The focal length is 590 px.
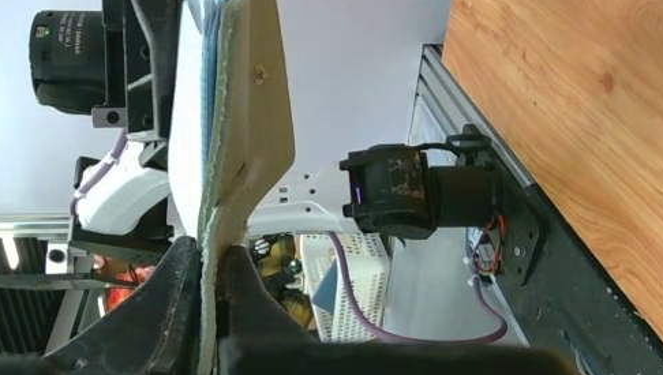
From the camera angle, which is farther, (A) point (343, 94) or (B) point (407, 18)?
(A) point (343, 94)

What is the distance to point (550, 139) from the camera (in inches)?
20.72

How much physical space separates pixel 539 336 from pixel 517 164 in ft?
0.515

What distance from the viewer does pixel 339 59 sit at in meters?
0.842

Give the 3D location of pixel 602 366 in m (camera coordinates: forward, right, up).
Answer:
(0.456, 0.191, -0.128)

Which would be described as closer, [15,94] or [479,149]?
[479,149]

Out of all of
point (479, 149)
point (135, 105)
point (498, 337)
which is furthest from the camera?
point (479, 149)

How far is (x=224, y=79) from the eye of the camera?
0.118 m

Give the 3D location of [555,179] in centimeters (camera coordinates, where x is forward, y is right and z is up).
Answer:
(51.7, 18.2, 0.7)

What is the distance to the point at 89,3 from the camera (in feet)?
2.401

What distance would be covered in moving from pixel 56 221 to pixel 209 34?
0.913 m

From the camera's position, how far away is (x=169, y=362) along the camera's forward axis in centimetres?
7.4

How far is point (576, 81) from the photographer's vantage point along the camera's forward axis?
485 millimetres

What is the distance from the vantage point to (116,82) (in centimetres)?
25.8

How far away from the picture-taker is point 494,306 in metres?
0.637

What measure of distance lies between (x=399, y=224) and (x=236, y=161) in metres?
0.467

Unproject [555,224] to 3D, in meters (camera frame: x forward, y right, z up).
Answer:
(0.516, 0.181, -0.030)

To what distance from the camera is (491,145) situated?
0.636 meters

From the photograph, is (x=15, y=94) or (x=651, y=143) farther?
(x=15, y=94)

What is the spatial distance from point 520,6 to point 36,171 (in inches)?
28.20

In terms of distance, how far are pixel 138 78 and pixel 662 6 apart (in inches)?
12.82

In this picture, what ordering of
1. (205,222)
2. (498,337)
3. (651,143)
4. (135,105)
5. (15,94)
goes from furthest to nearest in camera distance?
1. (15,94)
2. (498,337)
3. (651,143)
4. (135,105)
5. (205,222)

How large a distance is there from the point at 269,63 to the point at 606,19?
15.14 inches
